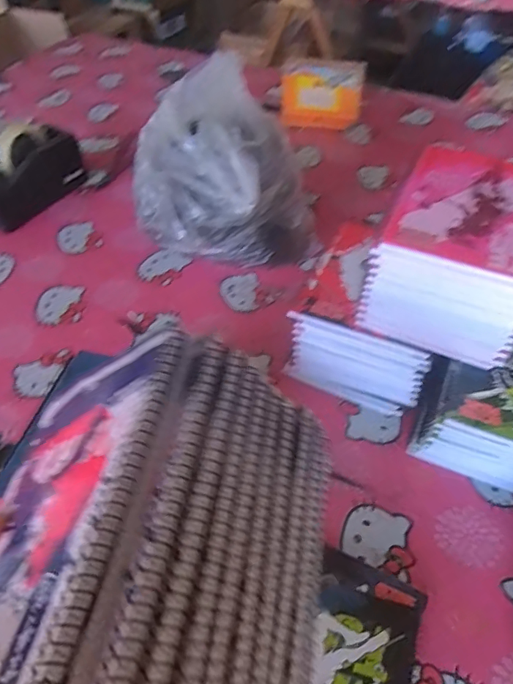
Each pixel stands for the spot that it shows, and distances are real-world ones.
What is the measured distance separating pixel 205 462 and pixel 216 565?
0.048m

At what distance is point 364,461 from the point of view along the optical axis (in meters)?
0.584

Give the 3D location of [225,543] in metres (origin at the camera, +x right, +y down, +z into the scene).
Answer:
(-0.015, 0.094, 0.233)

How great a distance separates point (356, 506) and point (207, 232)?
425 mm

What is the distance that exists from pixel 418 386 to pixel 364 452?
10.1 cm

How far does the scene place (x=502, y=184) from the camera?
54.3 cm

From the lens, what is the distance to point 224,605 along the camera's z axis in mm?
219

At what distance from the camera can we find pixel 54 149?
932mm

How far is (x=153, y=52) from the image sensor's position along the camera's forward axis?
4.540ft

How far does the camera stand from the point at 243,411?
0.285 metres

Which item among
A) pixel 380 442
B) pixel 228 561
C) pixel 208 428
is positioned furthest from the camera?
pixel 380 442

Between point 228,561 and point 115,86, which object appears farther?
point 115,86

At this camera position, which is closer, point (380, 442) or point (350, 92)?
point (380, 442)

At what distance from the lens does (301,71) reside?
1.116 m

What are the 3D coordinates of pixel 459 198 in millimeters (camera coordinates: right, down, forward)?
(212, -149, 526)

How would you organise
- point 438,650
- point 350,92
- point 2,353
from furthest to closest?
point 350,92, point 2,353, point 438,650

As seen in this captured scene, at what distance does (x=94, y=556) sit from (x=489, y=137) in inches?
46.41

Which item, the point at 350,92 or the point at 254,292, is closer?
the point at 254,292

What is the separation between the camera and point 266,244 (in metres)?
0.780

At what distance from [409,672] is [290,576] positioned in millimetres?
278

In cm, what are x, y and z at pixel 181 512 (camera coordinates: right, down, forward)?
(-3.4, 7.7, 22.7)

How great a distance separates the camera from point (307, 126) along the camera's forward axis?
1.130m

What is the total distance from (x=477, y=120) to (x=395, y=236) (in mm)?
827
